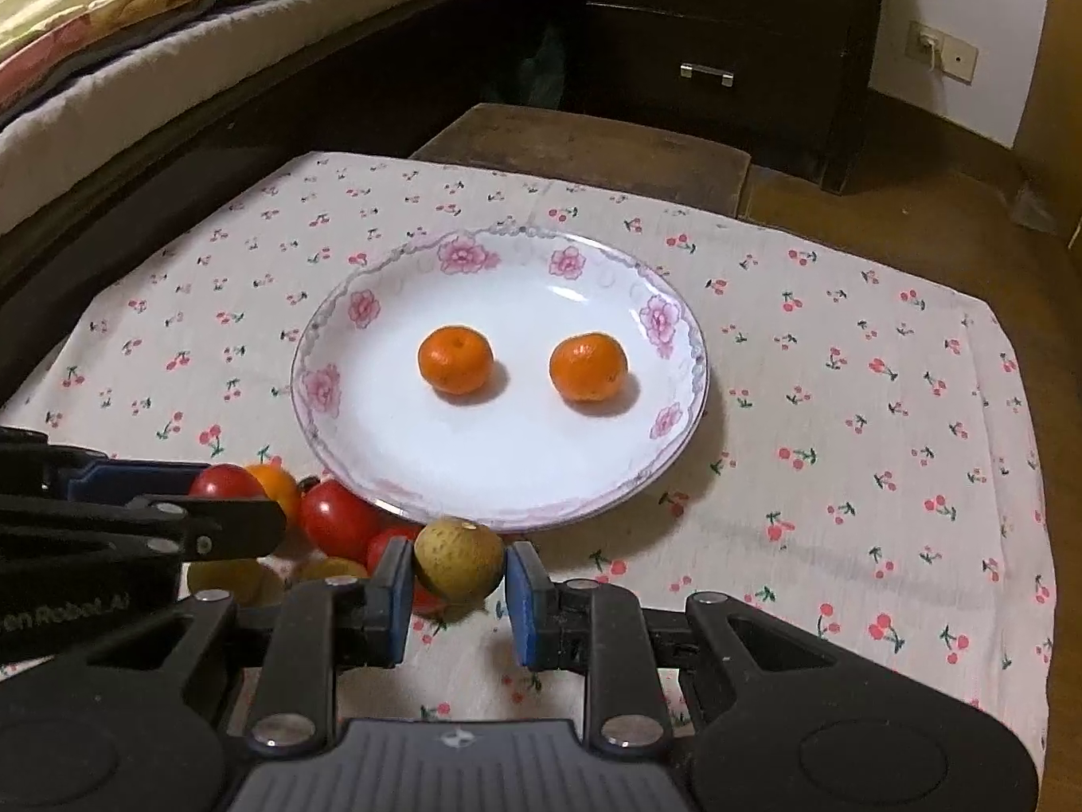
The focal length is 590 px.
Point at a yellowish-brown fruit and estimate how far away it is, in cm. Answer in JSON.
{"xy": [458, 558], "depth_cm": 13.7}
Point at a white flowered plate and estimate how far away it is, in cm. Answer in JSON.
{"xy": [373, 437], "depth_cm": 26.3}
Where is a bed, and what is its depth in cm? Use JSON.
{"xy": [54, 63], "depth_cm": 29.2}
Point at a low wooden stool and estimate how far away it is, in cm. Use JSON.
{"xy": [580, 143], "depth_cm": 47.2}
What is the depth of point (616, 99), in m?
0.941
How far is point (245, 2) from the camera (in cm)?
40.5
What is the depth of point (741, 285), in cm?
31.9
